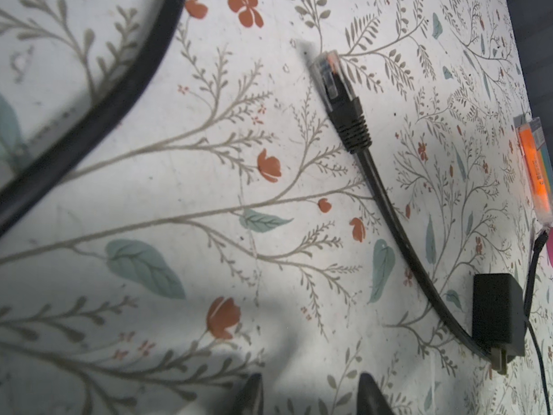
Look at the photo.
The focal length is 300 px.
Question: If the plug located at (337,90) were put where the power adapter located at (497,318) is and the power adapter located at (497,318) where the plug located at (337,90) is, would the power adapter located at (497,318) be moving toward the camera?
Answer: Yes.

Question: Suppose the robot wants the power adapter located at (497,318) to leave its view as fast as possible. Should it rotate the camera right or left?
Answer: Left.

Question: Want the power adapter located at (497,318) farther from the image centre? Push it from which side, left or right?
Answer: Left.

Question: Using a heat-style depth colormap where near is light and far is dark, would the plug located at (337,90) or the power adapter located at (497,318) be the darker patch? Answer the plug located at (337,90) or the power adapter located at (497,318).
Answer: The power adapter.

